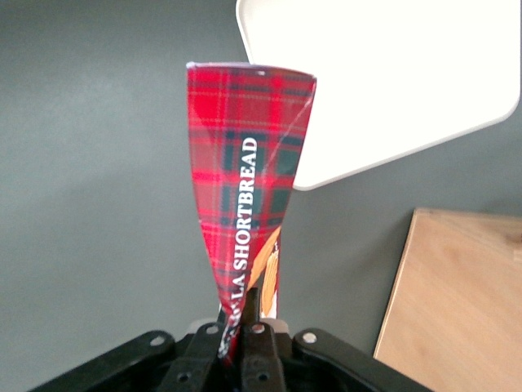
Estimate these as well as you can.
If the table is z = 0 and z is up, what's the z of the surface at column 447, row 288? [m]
About 0.108 meters
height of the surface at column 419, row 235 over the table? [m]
About 0.027 meters
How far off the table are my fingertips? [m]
About 0.294 meters
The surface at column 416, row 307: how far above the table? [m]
About 0.068 meters
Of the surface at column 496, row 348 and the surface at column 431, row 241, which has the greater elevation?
The surface at column 496, row 348
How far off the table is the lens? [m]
About 0.433 meters
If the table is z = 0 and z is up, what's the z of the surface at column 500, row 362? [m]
About 0.201 meters
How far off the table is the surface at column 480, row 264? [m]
About 0.139 meters
